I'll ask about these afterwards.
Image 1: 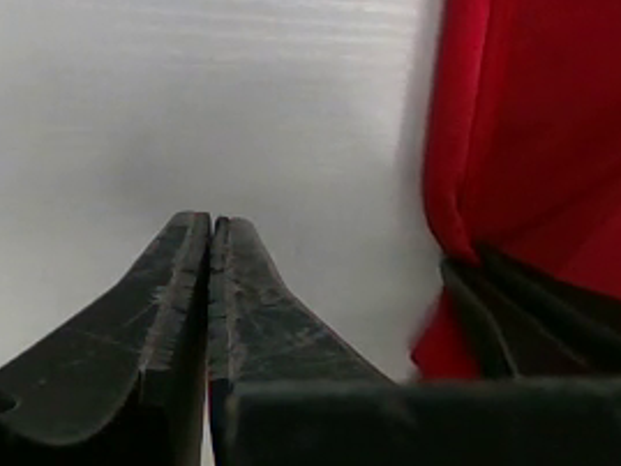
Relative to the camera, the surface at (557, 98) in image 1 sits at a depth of 29.0 centimetres.
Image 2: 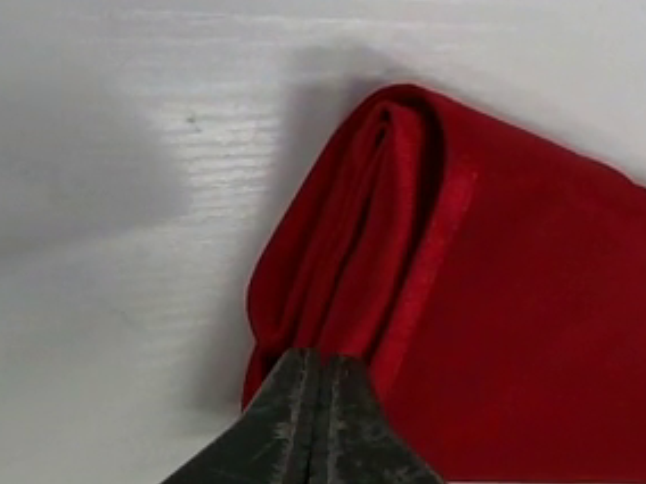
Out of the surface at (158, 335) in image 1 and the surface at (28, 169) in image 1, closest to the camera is the surface at (158, 335) in image 1.
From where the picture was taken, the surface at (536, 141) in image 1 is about 29.4 centimetres away.
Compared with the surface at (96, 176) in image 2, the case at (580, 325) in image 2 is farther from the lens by 4.9 centimetres.
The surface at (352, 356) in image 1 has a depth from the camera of 9.0 centimetres.
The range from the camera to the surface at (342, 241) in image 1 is 28.1 centimetres.
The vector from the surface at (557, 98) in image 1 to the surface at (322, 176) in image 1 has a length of 8.2 centimetres.
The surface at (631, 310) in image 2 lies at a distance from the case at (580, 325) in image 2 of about 1.6 centimetres.
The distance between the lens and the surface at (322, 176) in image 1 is 26.9 centimetres.
